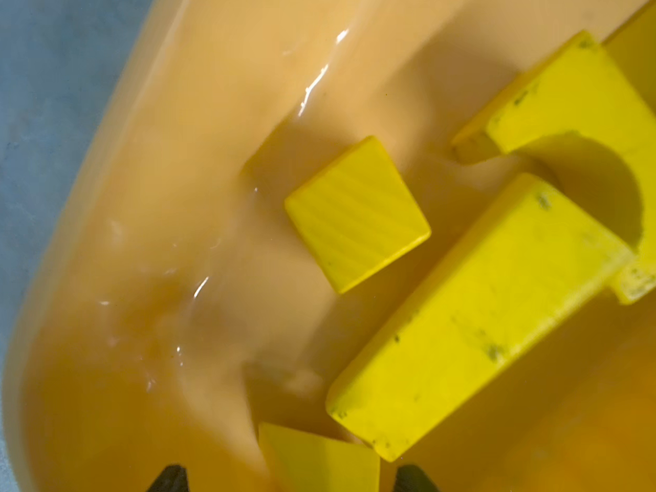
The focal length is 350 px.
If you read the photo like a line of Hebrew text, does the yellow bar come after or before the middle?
Before.
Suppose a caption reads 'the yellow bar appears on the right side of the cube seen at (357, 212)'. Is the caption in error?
No.
